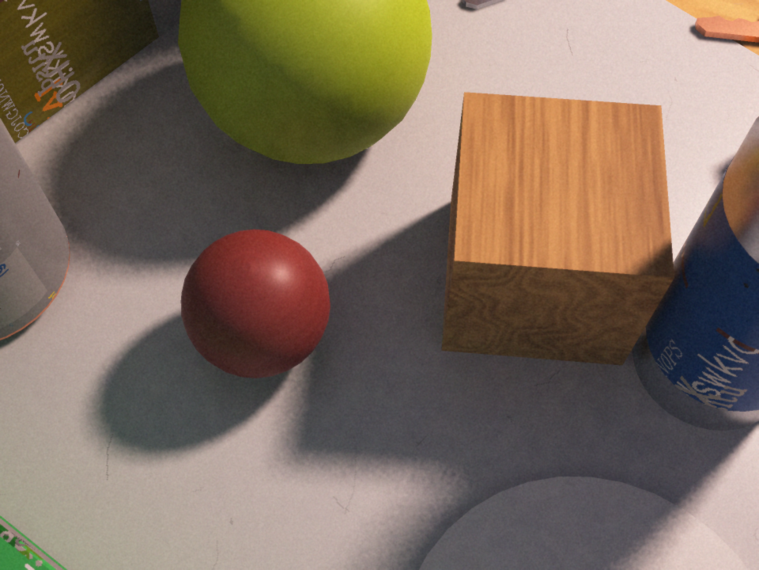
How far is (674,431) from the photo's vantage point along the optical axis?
24.5cm

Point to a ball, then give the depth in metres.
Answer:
[255, 303], 0.222 metres

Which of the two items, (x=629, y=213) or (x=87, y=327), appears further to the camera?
(x=87, y=327)

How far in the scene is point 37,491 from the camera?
238mm

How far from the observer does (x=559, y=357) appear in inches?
9.99

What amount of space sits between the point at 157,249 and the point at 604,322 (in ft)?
0.439

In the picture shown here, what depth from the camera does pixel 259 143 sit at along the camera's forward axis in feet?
0.841

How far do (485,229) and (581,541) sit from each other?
0.273 ft

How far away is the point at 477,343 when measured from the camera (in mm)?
251

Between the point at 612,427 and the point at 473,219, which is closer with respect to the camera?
the point at 473,219

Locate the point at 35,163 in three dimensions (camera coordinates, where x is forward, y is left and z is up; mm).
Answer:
(289, 111, 39)

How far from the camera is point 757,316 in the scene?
0.631 feet

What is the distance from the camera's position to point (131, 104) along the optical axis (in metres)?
0.300

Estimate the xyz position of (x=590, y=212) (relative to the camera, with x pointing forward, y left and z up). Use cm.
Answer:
(21.8, -5.1, 1.8)

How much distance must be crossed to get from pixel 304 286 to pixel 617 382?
9.3cm

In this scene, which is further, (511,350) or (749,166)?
(511,350)

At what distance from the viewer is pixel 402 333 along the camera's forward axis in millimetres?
260

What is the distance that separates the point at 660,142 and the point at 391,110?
7.5 centimetres
